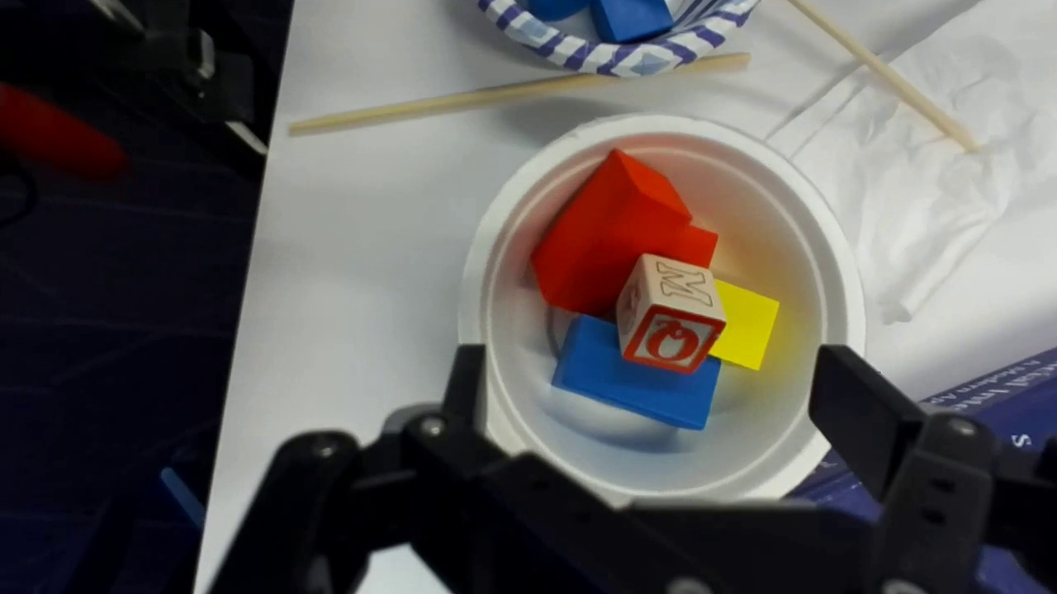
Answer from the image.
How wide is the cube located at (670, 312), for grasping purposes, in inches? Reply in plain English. It's about 1.7 inches across.
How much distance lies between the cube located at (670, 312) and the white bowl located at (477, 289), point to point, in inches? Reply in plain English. My estimate is 2.7 inches.
